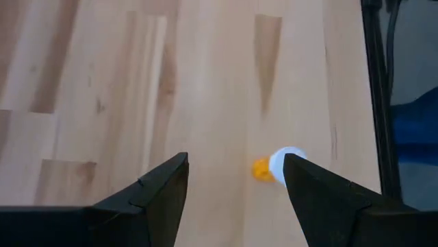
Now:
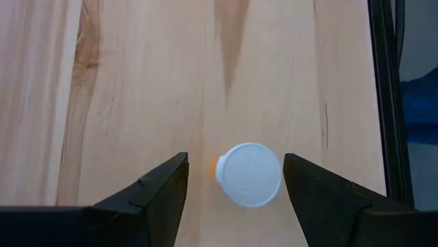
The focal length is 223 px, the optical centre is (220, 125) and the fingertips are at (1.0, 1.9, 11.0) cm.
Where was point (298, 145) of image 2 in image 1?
[313, 153]
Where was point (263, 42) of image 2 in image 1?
[289, 77]
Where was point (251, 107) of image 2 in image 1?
[281, 124]
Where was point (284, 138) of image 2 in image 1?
[304, 148]
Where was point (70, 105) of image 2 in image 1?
[155, 120]
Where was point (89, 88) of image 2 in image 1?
[167, 108]
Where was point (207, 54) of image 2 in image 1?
[248, 85]
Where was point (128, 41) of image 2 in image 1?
[194, 75]
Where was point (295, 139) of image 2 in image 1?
[312, 148]
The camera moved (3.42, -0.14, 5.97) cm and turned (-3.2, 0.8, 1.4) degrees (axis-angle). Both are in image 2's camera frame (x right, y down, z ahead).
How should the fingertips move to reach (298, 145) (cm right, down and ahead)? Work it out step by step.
Same point in image 1: (313, 153)
Lens distortion: small, but the shift is too small to rely on once the turn is undone
Depth by eye ~ 16.2 cm
Right of the camera = (x - centre x) * depth / focal length = (298 - 220) * 16.2 / 223 = 5.7 cm
Down from the camera = (y - centre y) * depth / focal length = (145 - 125) * 16.2 / 223 = 1.5 cm
From the fingertips = (right, down, depth) - fingertips = (5.7, 1.5, 16.2) - (1.0, 1.9, 11.0) = (4.7, -0.4, 5.2) cm
Between the fingers? no
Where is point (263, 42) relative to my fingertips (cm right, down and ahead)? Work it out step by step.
Same point in image 1: (289, 77)
Lens distortion: small
With the camera's turn undone = (289, 77) rotated by (3.2, -0.8, -1.4) degrees = (285, 62)
Shift in x = 285 - 263 = 22 px
Pixels from centre = 285 - 220 = 65 px
Depth = (focal length * move right - pixels from centre * move ahead) / shift = (223 * 3.42 - 65 * 5.97) / 22 = (762.66 - 388.05) / 22 = 374.61 / 22 = 17.0 cm
Right of the camera = (x - centre x) * depth / focal length = (263 - 220) * 17.0 / 223 = 3.3 cm
Down from the camera = (y - centre y) * depth / focal length = (42 - 125) * 17.0 / 223 = -6.3 cm
From the fingertips = (right, down, depth) - fingertips = (3.3, -6.3, 17.0) - (1.0, 1.9, 11.0) = (2.3, -8.2, 6.0) cm
Between the fingers? no
